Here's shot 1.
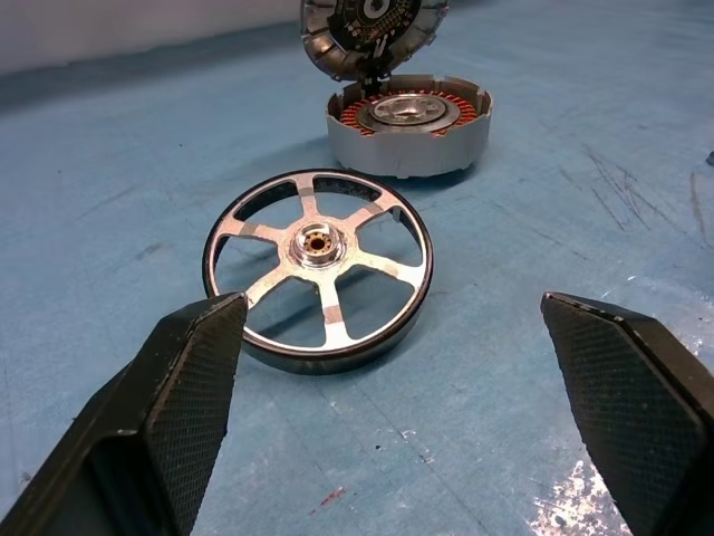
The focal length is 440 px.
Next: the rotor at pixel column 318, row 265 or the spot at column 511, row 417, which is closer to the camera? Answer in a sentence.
The spot at column 511, row 417 is in front.
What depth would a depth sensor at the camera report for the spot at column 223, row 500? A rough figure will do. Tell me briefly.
Estimated at 123 mm.
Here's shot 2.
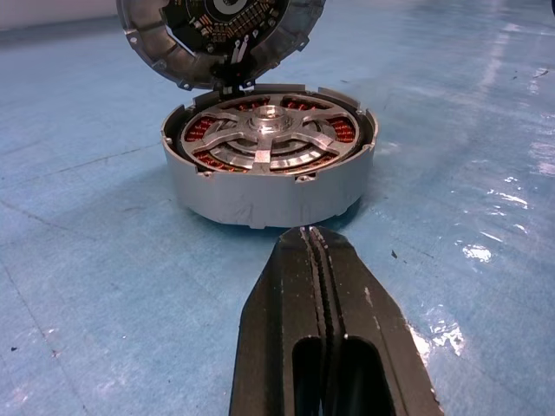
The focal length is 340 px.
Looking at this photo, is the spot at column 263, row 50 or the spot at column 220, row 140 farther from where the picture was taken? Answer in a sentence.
I'd go with the spot at column 263, row 50.
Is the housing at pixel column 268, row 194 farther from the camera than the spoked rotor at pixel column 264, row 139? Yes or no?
No.
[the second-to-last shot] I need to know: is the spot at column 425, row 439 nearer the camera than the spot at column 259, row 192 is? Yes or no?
Yes.
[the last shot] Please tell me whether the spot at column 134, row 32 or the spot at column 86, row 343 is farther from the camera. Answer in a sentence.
The spot at column 134, row 32 is further away.
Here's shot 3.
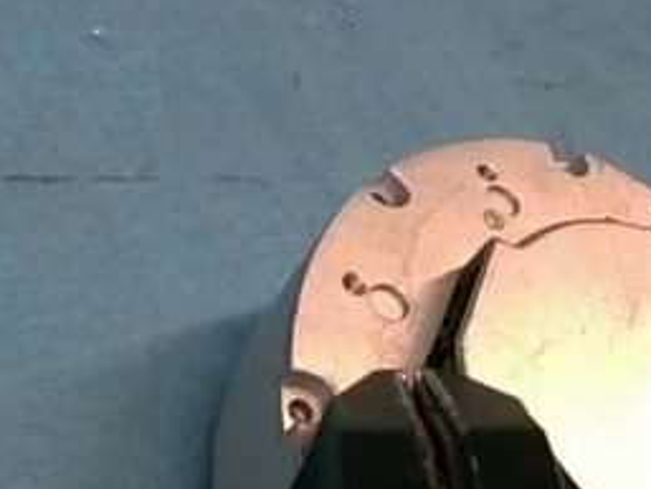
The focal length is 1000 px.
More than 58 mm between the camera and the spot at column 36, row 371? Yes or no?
Yes.
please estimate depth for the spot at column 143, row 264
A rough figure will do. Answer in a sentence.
The camera is 148 mm from the spot at column 143, row 264.
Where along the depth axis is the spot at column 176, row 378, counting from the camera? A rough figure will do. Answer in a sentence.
Its depth is about 139 mm.
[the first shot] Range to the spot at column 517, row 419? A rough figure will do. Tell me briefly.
Close to 137 mm.
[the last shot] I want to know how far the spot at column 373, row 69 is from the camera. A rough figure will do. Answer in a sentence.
The depth is 212 mm.
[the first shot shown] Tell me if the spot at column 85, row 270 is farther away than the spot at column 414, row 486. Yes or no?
Yes.
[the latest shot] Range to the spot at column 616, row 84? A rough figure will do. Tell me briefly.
About 266 mm.
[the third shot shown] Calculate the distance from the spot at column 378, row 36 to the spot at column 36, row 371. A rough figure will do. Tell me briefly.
Around 121 mm, point to point.
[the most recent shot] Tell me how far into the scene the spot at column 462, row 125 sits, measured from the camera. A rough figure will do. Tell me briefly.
Estimated at 216 mm.
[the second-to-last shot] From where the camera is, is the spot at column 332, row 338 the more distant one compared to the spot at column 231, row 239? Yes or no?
No.
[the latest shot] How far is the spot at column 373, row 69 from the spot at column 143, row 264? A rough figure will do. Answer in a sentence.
My estimate is 83 mm.
